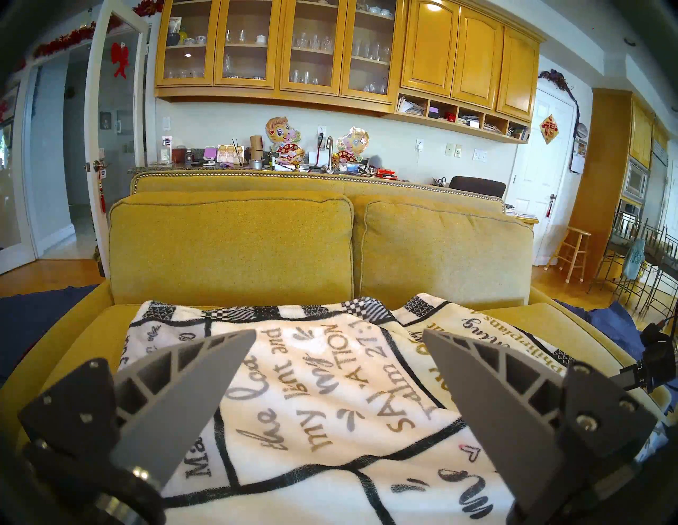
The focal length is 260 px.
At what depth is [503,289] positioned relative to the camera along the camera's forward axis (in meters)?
0.750

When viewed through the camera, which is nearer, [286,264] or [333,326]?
[333,326]

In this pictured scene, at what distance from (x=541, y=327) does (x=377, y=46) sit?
2.091m

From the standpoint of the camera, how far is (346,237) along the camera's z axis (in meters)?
0.697

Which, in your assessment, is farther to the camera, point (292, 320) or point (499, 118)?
point (499, 118)

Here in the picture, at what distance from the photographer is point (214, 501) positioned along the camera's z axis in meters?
0.189

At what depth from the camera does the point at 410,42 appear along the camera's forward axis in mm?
1633

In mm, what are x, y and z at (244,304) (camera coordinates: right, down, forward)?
(-221, 97, 593)

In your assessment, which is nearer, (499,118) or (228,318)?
(228,318)

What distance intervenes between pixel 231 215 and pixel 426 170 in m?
2.187

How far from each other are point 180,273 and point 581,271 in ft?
12.934

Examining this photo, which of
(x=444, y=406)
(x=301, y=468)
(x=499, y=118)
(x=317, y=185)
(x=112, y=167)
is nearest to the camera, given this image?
(x=301, y=468)

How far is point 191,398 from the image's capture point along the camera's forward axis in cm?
6.9

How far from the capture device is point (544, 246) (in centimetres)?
295.1

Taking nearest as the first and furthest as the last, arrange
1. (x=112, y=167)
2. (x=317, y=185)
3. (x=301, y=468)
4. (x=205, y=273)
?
(x=301, y=468) < (x=205, y=273) < (x=317, y=185) < (x=112, y=167)

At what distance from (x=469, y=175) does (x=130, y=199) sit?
2.689m

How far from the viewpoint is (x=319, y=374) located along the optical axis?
1.135ft

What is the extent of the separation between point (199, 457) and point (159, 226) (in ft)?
1.780

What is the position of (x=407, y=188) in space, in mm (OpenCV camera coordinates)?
(249, -268, 911)

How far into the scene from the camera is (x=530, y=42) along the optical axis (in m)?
1.699

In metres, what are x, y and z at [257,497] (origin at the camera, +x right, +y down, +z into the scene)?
(-0.075, 0.217, 0.202)

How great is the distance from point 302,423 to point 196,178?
765 millimetres

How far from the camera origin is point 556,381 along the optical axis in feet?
0.190
